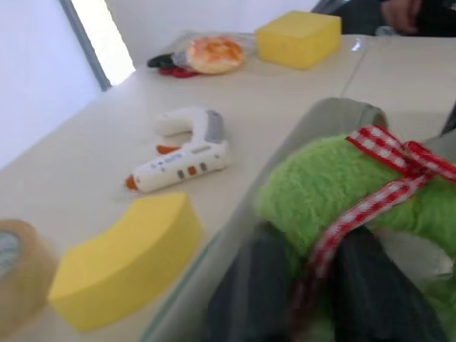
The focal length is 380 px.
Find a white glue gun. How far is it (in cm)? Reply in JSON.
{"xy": [204, 155], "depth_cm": 40.1}
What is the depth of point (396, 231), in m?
0.09
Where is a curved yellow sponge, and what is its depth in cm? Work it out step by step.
Position in the image: (112, 273)
Opposite edges: (58, 312), (194, 212)
Apparent size = √((194 - 58)² + (312 - 212)²) = 169 px
True size ≈ 12.9 cm
Depth = focal length × true size / apparent size = 380 × 12.9 / 169 = 29.0 cm
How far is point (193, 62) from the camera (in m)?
0.60
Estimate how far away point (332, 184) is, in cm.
8.1
